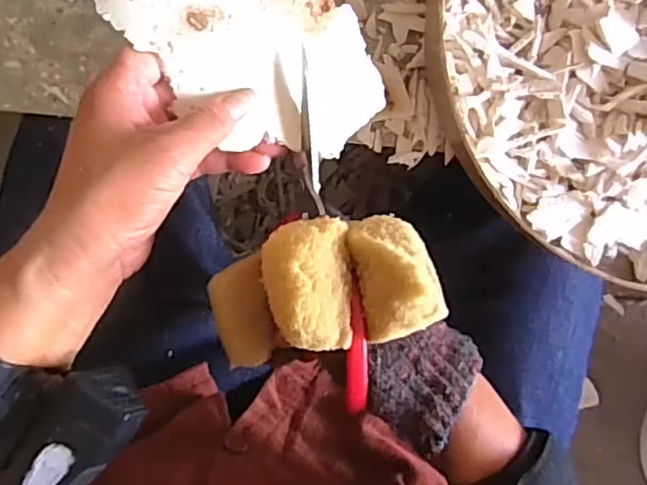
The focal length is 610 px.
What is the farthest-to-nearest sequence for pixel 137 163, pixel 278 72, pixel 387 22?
pixel 387 22, pixel 278 72, pixel 137 163

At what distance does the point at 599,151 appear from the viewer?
34.7 cm

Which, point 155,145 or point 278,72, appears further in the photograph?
point 278,72

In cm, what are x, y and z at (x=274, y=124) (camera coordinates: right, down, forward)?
(-2.6, -6.5, 32.1)

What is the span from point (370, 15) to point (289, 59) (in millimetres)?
82

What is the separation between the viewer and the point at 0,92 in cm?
37.2

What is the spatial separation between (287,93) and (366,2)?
9.4 cm

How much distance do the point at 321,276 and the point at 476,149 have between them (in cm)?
13.4

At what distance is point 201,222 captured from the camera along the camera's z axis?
0.46 meters

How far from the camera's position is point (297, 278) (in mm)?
272

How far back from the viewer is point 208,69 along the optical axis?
0.31 m

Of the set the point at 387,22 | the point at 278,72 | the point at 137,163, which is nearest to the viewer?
the point at 137,163

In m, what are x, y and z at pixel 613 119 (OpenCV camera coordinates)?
(0.172, -0.074, 0.347)

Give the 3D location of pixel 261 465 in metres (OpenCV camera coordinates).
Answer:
(-0.032, 0.116, 0.356)

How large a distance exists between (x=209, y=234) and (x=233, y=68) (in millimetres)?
183

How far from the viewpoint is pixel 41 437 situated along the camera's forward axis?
0.888 ft

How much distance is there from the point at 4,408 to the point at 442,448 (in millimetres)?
191

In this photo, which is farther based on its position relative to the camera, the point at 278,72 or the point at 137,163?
the point at 278,72

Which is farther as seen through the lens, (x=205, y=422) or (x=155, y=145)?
(x=205, y=422)

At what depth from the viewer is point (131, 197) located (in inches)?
10.42

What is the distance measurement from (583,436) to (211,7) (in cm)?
86.4

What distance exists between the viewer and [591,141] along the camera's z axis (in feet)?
1.14

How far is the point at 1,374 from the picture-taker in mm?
263
